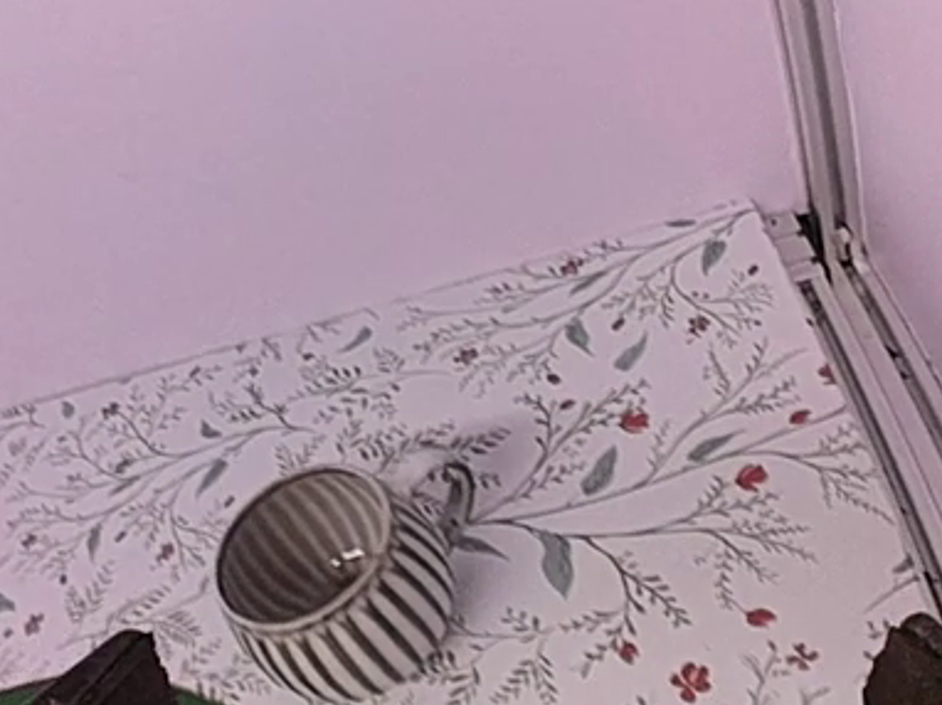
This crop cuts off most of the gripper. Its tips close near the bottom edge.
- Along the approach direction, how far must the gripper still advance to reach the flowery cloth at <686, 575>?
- 189 mm
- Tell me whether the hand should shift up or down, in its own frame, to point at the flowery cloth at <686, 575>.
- down
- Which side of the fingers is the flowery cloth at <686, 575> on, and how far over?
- right 76 mm
